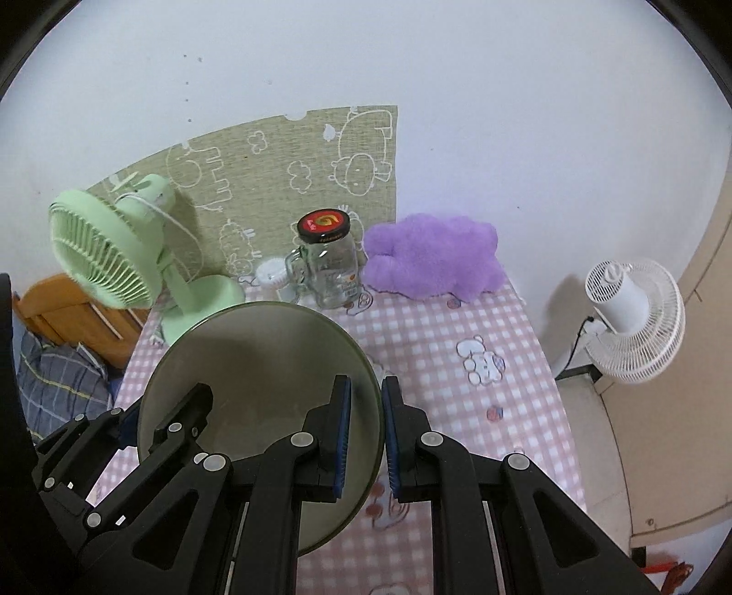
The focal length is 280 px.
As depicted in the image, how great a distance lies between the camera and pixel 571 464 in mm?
253

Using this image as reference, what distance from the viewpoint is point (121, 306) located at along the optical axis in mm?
274

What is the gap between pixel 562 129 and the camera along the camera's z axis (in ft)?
1.01

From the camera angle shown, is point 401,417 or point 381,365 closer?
point 401,417

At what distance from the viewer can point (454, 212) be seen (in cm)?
44.5

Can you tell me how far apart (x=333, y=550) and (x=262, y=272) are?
1.277ft

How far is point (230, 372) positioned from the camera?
14.8 centimetres

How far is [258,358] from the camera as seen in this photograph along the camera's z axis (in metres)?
0.15

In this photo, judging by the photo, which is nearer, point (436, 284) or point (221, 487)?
point (221, 487)

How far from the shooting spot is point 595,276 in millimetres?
412

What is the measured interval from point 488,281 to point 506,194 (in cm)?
16.3

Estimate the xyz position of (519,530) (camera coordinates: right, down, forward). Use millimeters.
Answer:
(37, 51, 44)

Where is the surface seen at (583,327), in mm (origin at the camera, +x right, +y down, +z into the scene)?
(478, 30, 474)

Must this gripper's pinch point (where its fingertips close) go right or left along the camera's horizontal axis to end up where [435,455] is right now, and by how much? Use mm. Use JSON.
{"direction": "right", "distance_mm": 19}

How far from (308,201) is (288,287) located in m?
0.14

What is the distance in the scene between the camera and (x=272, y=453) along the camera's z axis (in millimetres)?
71

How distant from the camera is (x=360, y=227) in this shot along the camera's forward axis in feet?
1.52

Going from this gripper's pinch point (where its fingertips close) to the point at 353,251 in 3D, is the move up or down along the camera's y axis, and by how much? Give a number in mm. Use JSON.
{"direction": "up", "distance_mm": 124}

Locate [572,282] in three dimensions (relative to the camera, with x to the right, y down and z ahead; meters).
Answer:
(0.538, -0.082, 0.578)

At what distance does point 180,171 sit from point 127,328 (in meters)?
0.52

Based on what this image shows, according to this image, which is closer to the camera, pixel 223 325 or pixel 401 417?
pixel 401 417

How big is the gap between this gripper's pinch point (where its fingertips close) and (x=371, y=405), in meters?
0.02

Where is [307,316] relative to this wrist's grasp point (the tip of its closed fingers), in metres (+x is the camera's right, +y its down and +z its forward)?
(-0.029, -0.035, 0.008)

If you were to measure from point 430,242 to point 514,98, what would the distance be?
0.910ft

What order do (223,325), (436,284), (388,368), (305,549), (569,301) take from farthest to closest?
1. (569,301)
2. (436,284)
3. (388,368)
4. (223,325)
5. (305,549)

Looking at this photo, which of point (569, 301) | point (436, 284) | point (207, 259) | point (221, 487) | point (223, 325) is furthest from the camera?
point (569, 301)

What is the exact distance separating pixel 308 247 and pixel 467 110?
0.31m
